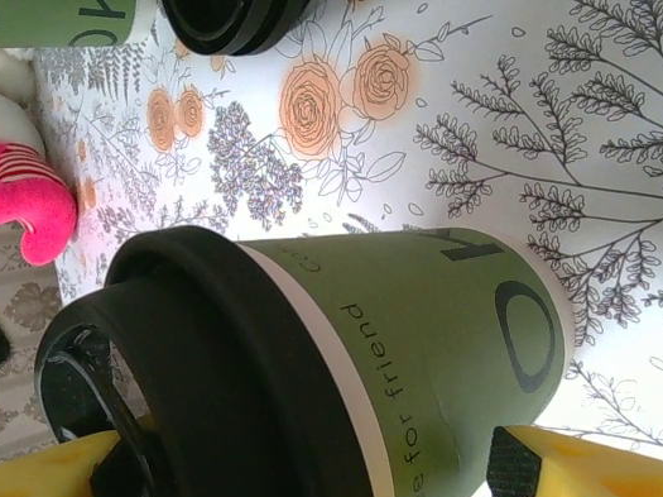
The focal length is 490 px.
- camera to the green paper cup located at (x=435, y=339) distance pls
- Around 9.9 centimeters
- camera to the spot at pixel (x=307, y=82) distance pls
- Around 21.2 centimeters
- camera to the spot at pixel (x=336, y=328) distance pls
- Around 8.5 centimeters
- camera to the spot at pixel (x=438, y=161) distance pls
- Around 17.1 centimeters
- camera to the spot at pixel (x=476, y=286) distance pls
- Around 12.0 centimeters
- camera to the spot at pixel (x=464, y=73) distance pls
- Around 15.9 centimeters
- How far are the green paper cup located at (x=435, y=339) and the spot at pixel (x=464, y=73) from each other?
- Around 9.7 centimeters
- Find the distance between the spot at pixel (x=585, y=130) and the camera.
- Around 13.5 centimeters
